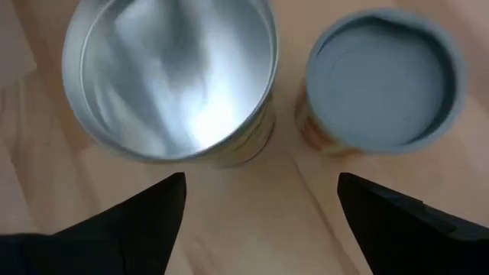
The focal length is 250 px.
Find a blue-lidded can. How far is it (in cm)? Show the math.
Position in the image: (383, 76)
Edges: (306, 81), (464, 81)
Span in the image = 464 - 306 = 158 px
Real span: about 6.4 cm
Distance from the camera = focal length * real span / span in the image = 250 * 6.4 / 158 = 10.1 cm
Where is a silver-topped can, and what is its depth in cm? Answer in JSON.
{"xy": [170, 79], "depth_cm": 7.5}
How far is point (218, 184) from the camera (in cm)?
16.4
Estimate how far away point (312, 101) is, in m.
0.11
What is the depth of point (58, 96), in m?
0.19
